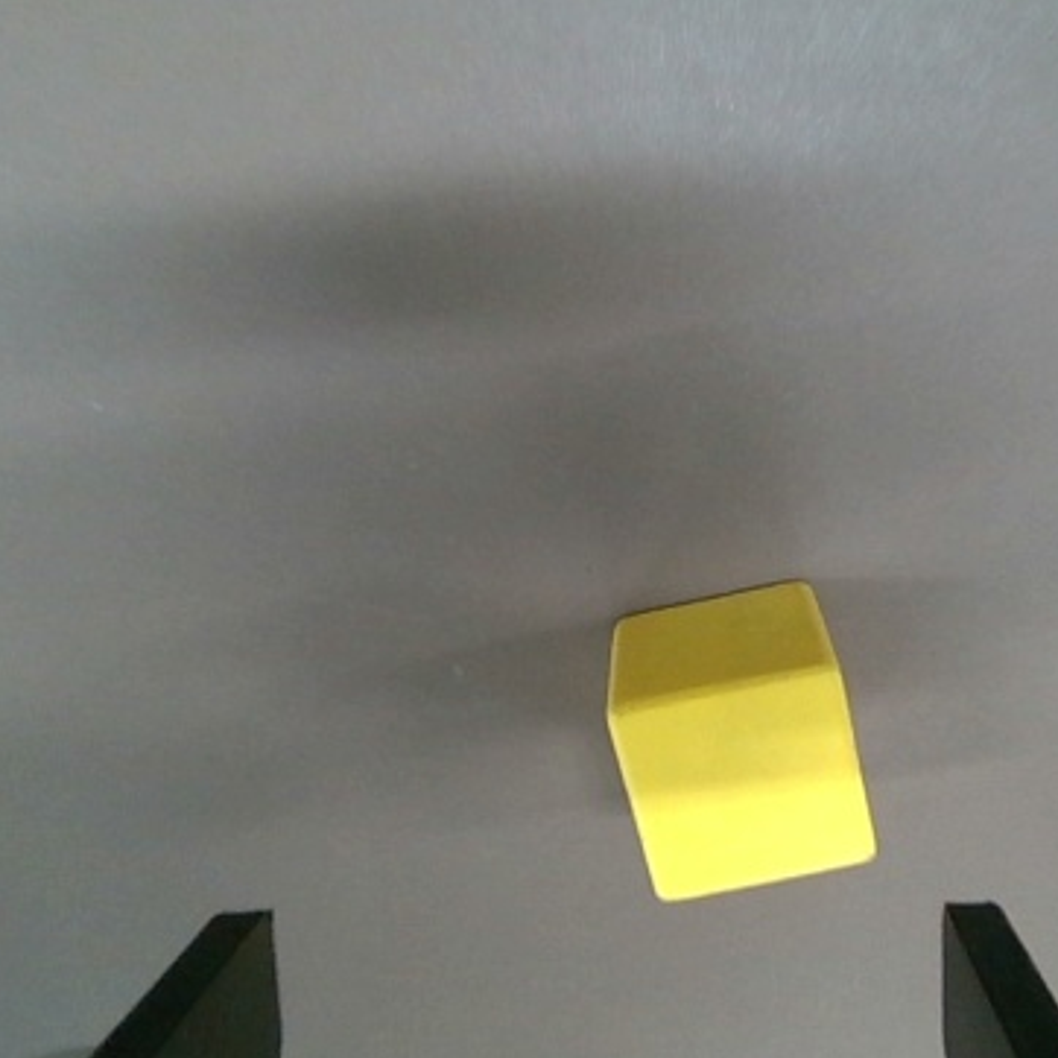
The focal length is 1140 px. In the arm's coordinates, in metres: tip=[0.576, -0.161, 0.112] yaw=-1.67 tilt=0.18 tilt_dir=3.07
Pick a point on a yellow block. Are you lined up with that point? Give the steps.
Yellow block: pixel (726, 699)
Where the gripper would land: (627, 696)
Offset right in the image ≈ 0.021 m
Offset up in the image ≈ 0.001 m
Image right, in the arm's axes = (cos(yaw), sin(yaw)) = (cos(-1.67), sin(-1.67)) = (-0.099, -0.995)
Image up, in the arm's axes = (-sin(yaw), cos(yaw)) = (0.995, -0.099)
Move = offset right × image right + offset up × image up = 0.021 × (-0.099, -0.995) + 0.001 × (0.995, -0.099) = (-0.001, -0.021) m
Target = tip + move = (0.576, -0.161) + (-0.001, -0.021) = (0.575, -0.182) m
Distance to move = √((-0.001)² + (-0.021)²) = 0.021 m
Lined up (within 0.02 m)? 0.021 ≥ 0.02, so no
